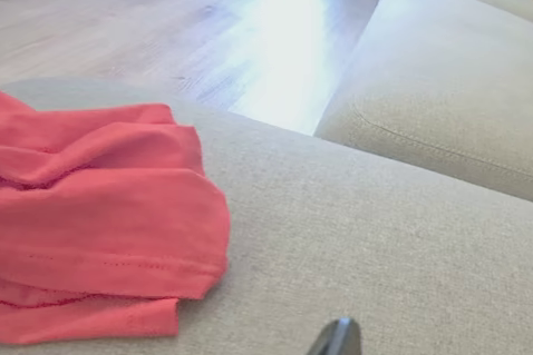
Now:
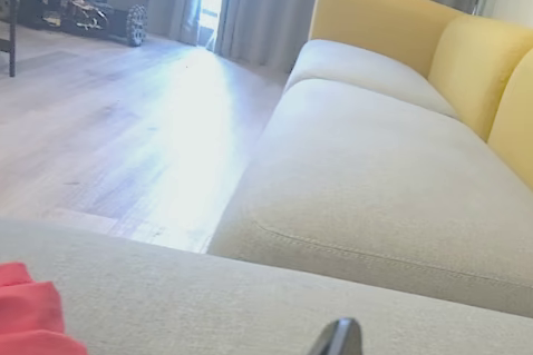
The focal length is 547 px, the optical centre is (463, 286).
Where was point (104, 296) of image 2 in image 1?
[230, 160]
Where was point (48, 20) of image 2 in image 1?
out of view
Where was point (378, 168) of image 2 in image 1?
[482, 72]
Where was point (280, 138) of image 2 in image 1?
[383, 36]
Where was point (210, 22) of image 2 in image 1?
out of view
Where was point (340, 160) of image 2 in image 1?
[444, 62]
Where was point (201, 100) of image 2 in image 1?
[297, 4]
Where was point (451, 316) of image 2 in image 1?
out of view
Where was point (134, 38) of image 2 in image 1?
out of view
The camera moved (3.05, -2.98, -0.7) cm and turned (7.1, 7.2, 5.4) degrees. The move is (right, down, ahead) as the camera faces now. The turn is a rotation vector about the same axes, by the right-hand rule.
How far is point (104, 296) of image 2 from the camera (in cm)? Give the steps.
Same point in image 1: (230, 160)
Lens distortion: too large to triangulate
Estimated depth ~ 35.5 cm
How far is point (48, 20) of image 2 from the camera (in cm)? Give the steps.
Same point in image 1: out of view, so can't triangulate
Estimated depth ~ 252.4 cm
